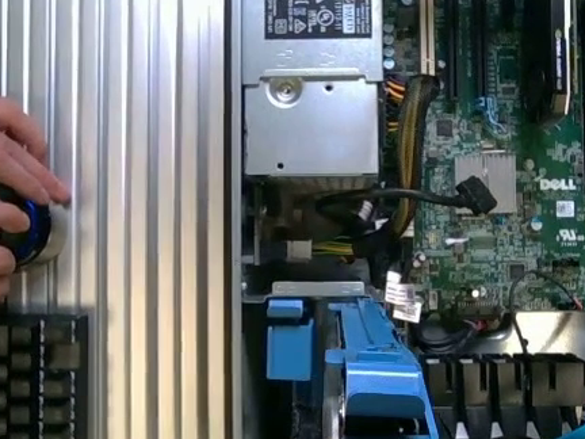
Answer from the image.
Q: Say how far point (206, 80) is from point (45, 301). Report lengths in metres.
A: 0.218 m
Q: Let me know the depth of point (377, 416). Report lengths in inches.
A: 4.4 in
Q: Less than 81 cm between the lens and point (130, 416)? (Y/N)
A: Y
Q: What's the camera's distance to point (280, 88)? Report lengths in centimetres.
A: 25.3 cm
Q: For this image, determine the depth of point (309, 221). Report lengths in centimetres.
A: 39.9 cm
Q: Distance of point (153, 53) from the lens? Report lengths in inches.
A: 17.2 in
